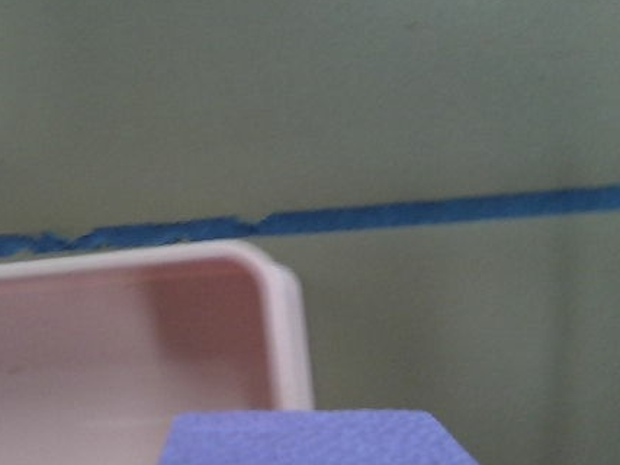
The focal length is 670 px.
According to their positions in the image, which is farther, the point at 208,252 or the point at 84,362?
the point at 84,362

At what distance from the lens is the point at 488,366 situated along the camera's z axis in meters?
0.28

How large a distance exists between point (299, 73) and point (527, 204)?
4.19 inches

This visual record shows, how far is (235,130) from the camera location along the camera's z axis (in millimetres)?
288

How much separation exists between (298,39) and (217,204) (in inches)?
3.04

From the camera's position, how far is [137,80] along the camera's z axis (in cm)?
29.3

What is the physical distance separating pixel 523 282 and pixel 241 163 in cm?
12.4

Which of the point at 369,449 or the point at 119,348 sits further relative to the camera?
the point at 119,348

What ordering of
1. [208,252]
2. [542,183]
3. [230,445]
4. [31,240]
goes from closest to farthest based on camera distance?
[230,445], [208,252], [542,183], [31,240]

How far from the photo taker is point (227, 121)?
0.29 meters

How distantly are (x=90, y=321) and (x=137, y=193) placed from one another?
2.39 inches

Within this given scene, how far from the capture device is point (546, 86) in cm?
27.4

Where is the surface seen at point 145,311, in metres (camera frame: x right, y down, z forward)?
(-0.072, 0.035, 0.289)

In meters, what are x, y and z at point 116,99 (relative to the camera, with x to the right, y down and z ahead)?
(-0.086, -0.059, 0.294)

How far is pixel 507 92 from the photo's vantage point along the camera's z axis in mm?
275

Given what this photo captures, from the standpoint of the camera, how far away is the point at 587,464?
0.27m

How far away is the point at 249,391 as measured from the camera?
0.28 m

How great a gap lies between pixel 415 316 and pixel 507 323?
1.39 inches

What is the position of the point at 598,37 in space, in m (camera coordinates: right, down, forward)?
(0.111, -0.076, 0.272)

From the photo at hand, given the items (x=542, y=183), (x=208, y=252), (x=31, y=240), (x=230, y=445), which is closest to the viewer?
(x=230, y=445)

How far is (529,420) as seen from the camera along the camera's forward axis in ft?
0.90

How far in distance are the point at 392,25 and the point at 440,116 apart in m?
0.04

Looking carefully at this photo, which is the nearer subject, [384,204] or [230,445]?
[230,445]
